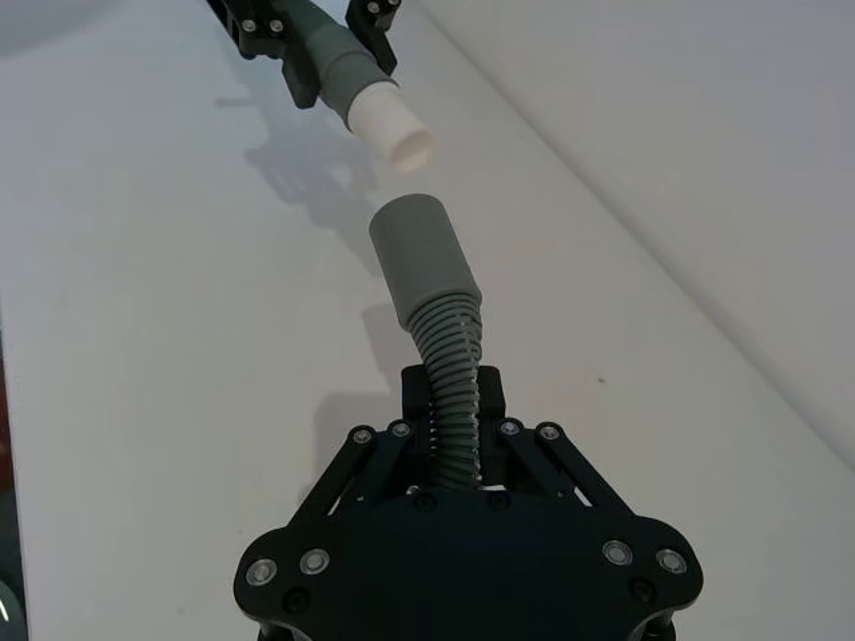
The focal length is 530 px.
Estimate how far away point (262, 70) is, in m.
0.50
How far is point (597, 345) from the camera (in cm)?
39.9
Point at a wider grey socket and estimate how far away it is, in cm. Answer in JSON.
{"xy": [421, 261], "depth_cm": 17.3}
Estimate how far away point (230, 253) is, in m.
0.36
